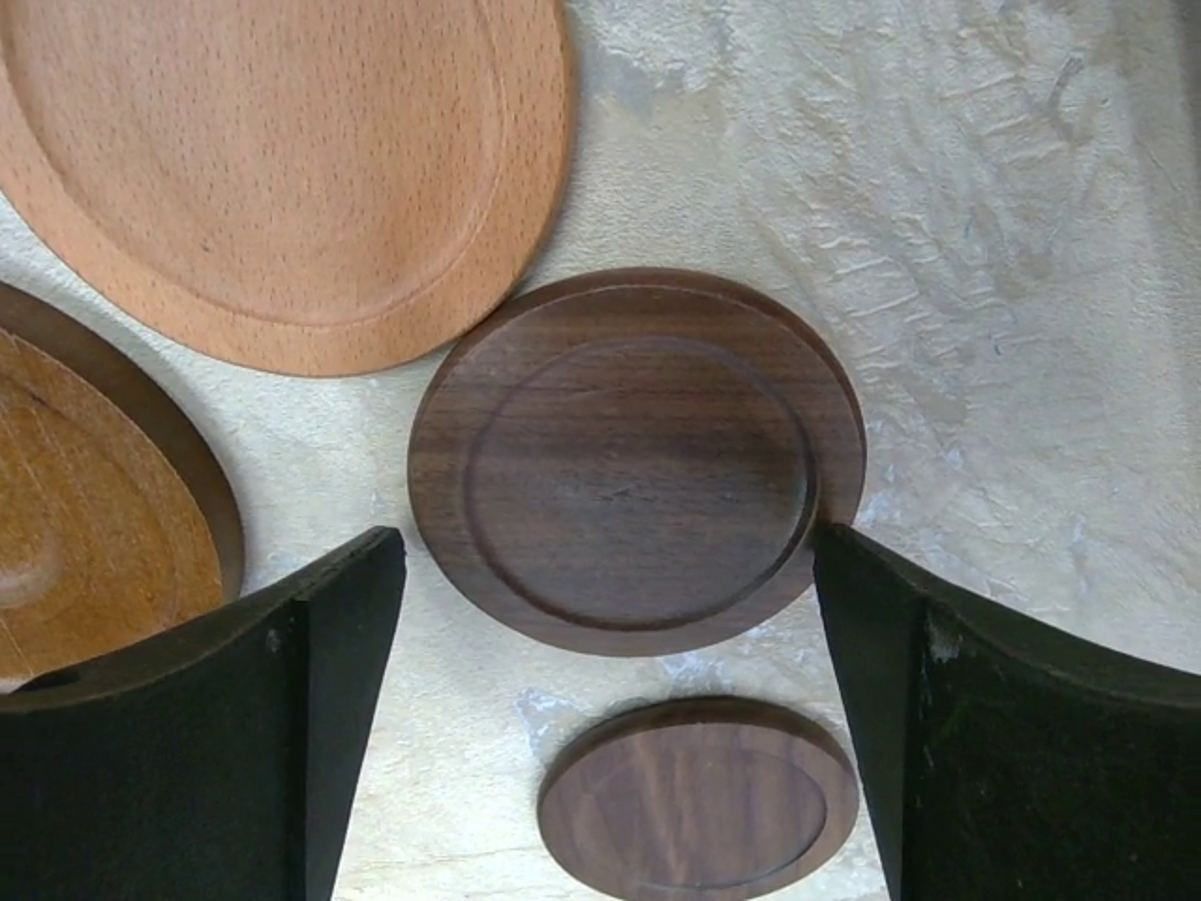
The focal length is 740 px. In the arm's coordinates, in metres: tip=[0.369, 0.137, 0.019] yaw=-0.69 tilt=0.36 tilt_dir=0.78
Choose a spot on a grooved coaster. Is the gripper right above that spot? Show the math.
Grooved coaster: pixel (631, 449)
Going straight down, the gripper lands at: (607, 532)
Error right in the image ≈ 0.005 m
Error up in the image ≈ 0.019 m
Image right, in the arm's axes = (cos(yaw), sin(yaw)) = (cos(-0.69), sin(-0.69)) = (0.771, -0.637)
Image up, in the arm's axes = (-sin(yaw), cos(yaw)) = (0.637, 0.771)
Move = error right × image right + error up × image up = 0.005 × (0.771, -0.637) + 0.019 × (0.637, 0.771) = (0.016, 0.011) m
New position = tip + move = (0.369, 0.137) + (0.016, 0.011) = (0.385, 0.148) m
Distance to move = √(0.016² + 0.011²) = 0.019 m
Lined up (within 0.02 m)? 0.019 < 0.02, so yes
